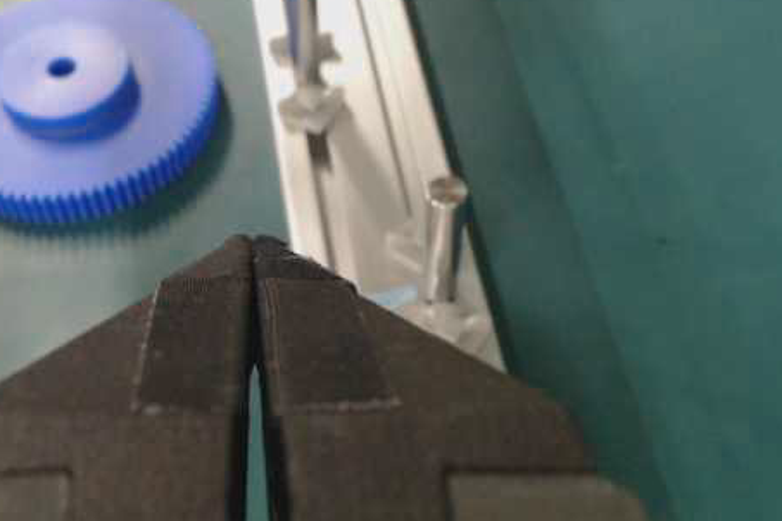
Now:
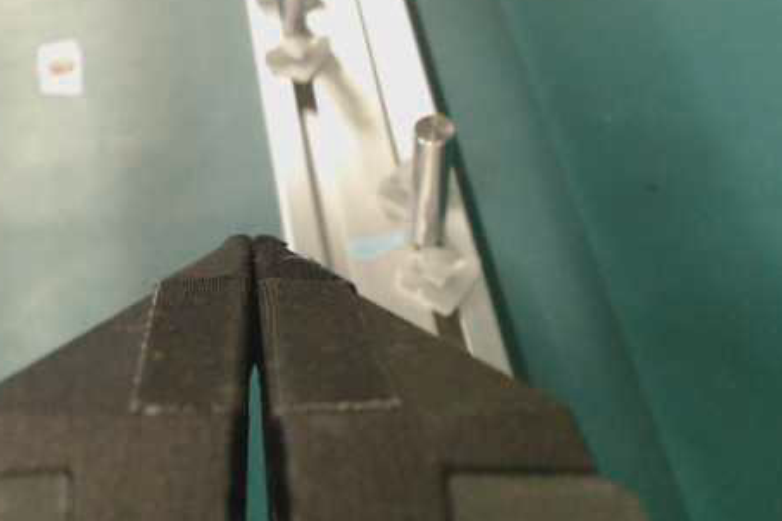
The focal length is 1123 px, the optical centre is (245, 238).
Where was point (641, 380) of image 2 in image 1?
[650, 439]
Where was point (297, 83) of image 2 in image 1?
[311, 135]
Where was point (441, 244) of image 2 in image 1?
[452, 299]
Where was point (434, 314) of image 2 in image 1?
hidden
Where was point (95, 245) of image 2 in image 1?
[109, 292]
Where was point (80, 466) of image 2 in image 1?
on the gripper
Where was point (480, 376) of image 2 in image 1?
on the gripper
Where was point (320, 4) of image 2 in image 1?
[334, 55]
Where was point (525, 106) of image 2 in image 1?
[536, 159]
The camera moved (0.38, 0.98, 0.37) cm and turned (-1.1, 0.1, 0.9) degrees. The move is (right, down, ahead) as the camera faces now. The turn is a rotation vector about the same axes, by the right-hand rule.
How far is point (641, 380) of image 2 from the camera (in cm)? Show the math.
Match in image 1: (650, 439)
Lens distortion: small
With the camera's turn undone = (650, 439) rotated by (1.1, -0.1, -0.9) degrees = (649, 410)
Shift in y = 410 − 380 = 30 px
Pixels from centre = 410 − 238 = 172 px
Depth = (focal length × move down − pixels from centre × move ahead) / shift = (1123 × 0.98 − 172 × 0.37) / 30 = (1100.54 − 63.64) / 30 = 1036.9 / 30 = 34.6 cm
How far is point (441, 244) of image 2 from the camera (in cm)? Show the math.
Match in image 1: (452, 299)
Lens distortion: small
With the camera's turn undone = (452, 299) rotated by (1.1, -0.1, -0.9) degrees = (451, 274)
Shift in y = 274 − 244 = 30 px
Pixels from centre = 274 − 238 = 36 px
Depth = (focal length × move down − pixels from centre × move ahead) / shift = (1123 × 0.98 − 36 × 0.37) / 30 = (1100.54 − 13.32) / 30 = 1087.22 / 30 = 36.2 cm
